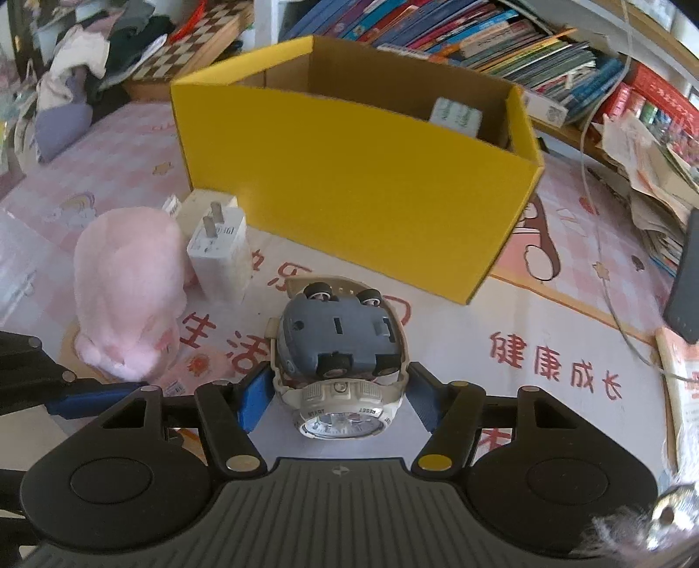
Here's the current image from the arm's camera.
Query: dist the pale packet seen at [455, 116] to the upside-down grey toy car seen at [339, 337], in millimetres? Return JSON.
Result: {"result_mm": 240}
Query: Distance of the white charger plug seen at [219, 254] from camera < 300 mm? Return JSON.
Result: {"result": true}
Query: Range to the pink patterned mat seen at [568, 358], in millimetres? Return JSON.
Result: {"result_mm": 198}
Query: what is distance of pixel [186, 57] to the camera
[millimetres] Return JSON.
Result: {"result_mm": 404}
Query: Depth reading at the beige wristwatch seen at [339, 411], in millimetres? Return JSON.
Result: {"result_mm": 108}
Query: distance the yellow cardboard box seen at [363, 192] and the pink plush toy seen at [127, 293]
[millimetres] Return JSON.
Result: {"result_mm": 137}
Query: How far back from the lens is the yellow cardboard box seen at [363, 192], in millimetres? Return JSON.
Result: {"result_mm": 183}
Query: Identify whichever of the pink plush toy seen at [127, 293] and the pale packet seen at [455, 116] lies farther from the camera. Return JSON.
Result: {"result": "pale packet"}
